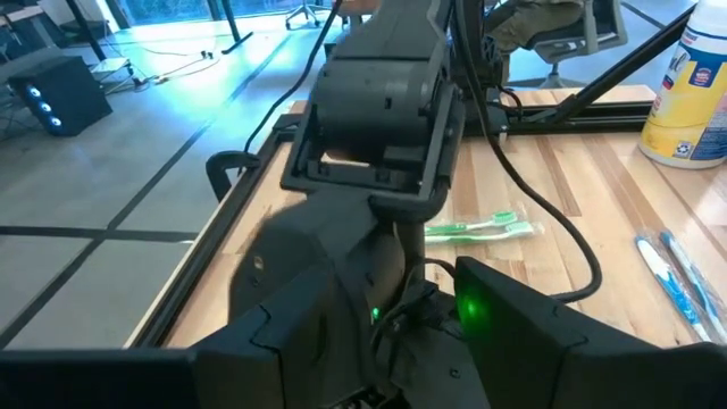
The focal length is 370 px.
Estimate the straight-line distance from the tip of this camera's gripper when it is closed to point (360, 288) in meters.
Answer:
0.031

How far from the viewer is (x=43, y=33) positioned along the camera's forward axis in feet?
10.570

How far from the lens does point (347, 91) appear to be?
17.6 centimetres

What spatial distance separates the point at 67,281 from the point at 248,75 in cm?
254.5

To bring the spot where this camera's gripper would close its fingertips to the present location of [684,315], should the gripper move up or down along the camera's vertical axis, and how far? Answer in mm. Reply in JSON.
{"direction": "down", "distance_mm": 87}

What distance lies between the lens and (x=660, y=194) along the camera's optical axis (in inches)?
19.56

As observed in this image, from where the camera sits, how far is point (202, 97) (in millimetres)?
3359

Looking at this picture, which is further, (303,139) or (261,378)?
(303,139)

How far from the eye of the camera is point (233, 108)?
3074 millimetres

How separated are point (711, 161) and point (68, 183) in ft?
10.334

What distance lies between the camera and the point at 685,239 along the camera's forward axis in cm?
43.4

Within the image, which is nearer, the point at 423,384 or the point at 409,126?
the point at 409,126

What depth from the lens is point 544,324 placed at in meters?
0.066

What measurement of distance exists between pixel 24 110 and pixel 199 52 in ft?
5.839

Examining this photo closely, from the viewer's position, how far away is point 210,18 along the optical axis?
15.714 feet

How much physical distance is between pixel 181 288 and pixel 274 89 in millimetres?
3136

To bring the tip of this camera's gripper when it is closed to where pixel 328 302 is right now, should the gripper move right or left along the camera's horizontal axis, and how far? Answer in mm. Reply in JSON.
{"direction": "left", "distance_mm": 19}

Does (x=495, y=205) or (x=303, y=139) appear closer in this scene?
(x=303, y=139)

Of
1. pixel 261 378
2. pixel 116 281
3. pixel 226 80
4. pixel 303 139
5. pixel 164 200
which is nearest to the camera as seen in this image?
pixel 261 378

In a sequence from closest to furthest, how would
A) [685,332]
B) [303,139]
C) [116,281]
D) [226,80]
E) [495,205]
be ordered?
[303,139] → [685,332] → [495,205] → [116,281] → [226,80]

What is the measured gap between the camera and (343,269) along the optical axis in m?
0.129

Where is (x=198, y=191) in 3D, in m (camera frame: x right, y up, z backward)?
(-1.004, 0.100, -2.195)

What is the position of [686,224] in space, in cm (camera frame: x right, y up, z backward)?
(39.8, -2.0, -45.1)

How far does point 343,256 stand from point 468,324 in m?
0.051

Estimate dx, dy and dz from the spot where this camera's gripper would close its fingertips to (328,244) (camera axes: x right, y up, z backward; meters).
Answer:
(-0.023, 0.006, -0.018)

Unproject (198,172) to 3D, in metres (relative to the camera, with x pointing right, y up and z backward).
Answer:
(-1.085, 0.233, -2.370)

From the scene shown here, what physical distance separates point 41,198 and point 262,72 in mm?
2145
